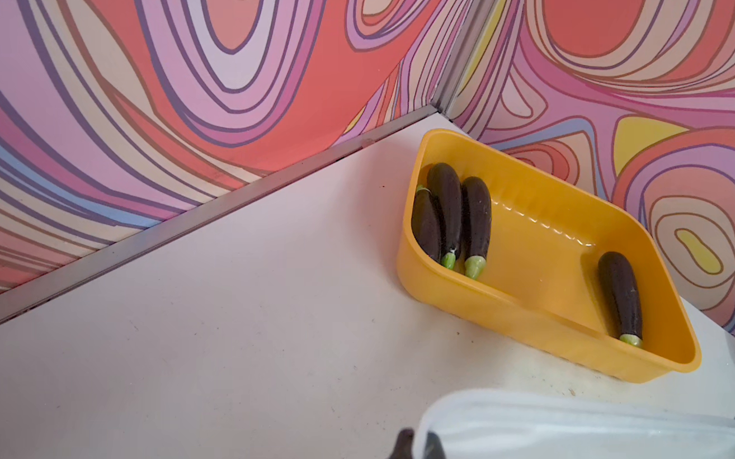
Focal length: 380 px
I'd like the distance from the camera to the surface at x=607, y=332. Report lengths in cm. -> 43.5 cm
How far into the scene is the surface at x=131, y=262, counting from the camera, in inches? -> 13.4 in
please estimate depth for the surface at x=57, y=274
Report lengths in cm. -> 33.0 cm
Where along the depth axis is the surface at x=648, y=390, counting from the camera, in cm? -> 39.8 cm
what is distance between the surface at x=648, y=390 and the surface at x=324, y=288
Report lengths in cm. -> 39.1 cm
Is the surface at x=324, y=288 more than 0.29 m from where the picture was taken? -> yes
